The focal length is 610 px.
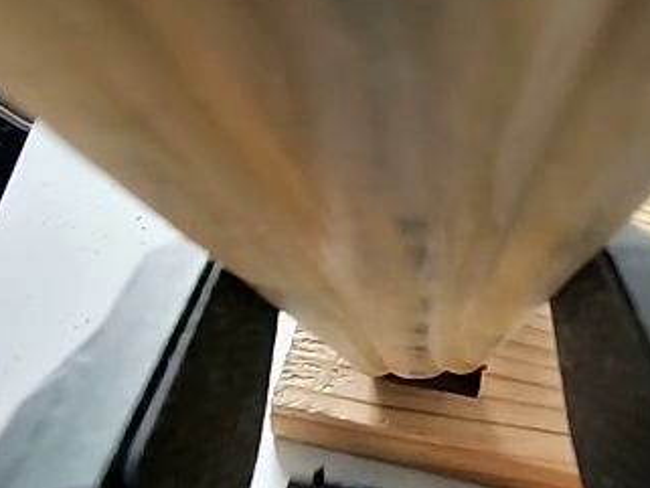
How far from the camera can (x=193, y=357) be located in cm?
7.0

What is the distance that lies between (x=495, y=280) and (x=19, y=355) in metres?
0.217

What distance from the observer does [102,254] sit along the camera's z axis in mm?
268

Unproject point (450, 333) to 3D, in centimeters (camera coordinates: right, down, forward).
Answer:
(1.9, 1.3, 9.1)

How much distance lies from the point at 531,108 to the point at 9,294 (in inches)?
9.92

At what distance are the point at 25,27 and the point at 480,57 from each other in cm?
3.3

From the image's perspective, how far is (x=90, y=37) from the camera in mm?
48

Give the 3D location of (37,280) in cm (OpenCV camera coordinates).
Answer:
(-10.8, 1.3, 26.4)

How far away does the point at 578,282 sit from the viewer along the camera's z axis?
2.98 inches

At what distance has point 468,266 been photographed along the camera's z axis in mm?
70

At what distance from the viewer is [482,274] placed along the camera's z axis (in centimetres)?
7.2

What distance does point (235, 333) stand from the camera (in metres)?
0.080

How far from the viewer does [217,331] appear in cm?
7.5

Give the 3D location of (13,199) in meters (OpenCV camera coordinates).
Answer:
(-0.128, -0.020, 0.287)

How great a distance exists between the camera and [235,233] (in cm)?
6.8

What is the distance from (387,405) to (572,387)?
10.9 centimetres
